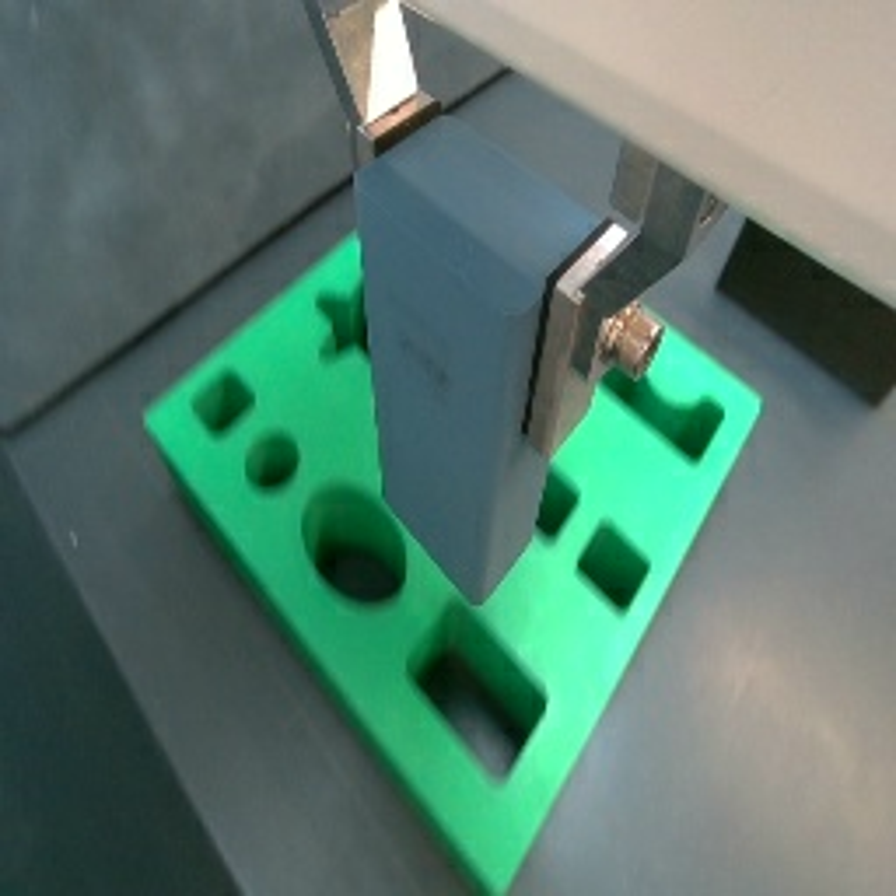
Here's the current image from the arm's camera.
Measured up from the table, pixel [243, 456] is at 1.9 inches.
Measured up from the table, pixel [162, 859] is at 1.3 inches.
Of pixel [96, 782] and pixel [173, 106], pixel [173, 106] is higher.
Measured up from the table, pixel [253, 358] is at 1.9 inches.
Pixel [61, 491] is 0.0 inches above the table.
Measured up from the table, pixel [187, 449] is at 1.9 inches.
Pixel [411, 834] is 0.0 inches above the table.
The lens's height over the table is 10.6 inches.
